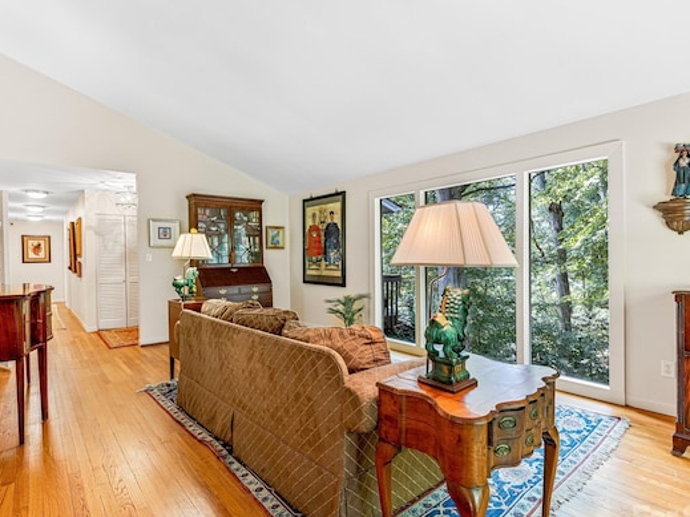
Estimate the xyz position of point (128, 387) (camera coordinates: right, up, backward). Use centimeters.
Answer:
(-192, -115, -354)

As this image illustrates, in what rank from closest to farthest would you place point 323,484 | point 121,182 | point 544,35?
1. point 323,484
2. point 544,35
3. point 121,182

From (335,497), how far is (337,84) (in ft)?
10.6

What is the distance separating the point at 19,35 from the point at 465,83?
4.29m

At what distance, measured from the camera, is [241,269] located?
591cm

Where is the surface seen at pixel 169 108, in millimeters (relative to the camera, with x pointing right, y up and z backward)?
(-2056, 1757, -4724)

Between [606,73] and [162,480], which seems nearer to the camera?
[162,480]

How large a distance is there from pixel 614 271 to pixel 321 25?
2.86 metres

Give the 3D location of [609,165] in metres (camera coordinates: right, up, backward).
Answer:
(2.02, 0.71, -3.07)

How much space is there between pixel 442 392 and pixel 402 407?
152 mm

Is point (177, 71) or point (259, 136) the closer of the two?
point (177, 71)

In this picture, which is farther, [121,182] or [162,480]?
[121,182]

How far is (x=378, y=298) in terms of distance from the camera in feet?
16.8

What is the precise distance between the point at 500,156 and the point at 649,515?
289 centimetres

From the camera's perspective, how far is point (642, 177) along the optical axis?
291cm

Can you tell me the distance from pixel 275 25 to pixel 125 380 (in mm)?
3351

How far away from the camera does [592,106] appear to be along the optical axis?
3.07 metres

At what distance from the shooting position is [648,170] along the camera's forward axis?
2.88 m

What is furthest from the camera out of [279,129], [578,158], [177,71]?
[279,129]

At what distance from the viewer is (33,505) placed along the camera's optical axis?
1.86 metres

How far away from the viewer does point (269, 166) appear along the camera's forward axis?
18.7ft

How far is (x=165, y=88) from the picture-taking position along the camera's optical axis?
4.31 m

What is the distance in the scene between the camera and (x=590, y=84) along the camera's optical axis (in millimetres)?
2870
